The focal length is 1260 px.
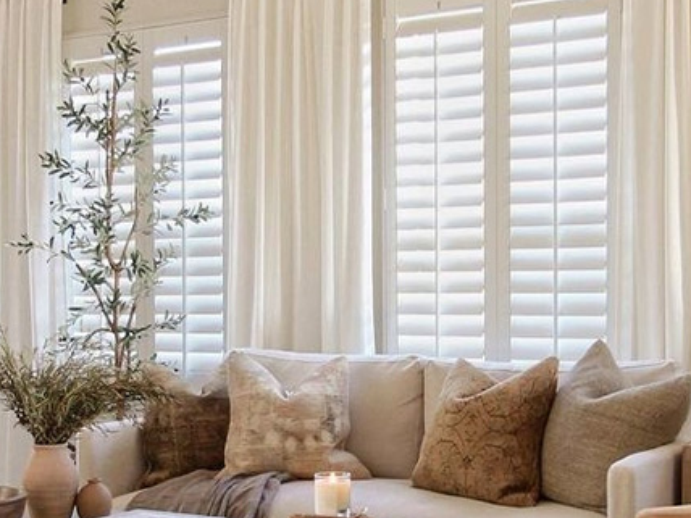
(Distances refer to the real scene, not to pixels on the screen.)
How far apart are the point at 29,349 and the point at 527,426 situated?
2815 millimetres

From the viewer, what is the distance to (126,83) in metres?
5.74

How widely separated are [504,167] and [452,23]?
599mm

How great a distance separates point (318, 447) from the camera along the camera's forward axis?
4.28 m

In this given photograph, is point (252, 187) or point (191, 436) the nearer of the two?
point (191, 436)

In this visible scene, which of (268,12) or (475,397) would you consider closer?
(475,397)

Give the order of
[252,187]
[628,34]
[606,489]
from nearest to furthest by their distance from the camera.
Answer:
[606,489], [628,34], [252,187]

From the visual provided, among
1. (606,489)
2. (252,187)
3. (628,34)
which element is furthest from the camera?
(252,187)

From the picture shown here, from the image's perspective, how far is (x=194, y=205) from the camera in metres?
5.56

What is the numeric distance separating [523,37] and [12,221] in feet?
8.71

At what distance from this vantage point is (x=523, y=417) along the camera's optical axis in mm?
3912

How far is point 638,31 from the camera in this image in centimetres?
444

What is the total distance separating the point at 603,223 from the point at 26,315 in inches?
111

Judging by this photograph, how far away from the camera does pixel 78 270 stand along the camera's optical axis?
17.7ft

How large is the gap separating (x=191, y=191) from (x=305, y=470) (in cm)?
175

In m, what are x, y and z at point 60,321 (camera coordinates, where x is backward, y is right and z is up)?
(-5.84, -1.33, -0.29)

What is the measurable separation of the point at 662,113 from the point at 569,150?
1.24ft

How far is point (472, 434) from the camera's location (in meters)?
3.94

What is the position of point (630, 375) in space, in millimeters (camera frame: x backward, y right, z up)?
(-4105, 926, -379)

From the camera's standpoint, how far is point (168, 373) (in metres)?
4.64

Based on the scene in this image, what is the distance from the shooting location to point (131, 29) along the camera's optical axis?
5.75 meters

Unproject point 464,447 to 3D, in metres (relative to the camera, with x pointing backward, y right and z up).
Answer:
(-3.94, 0.37, -0.59)

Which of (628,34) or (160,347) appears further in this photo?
(160,347)
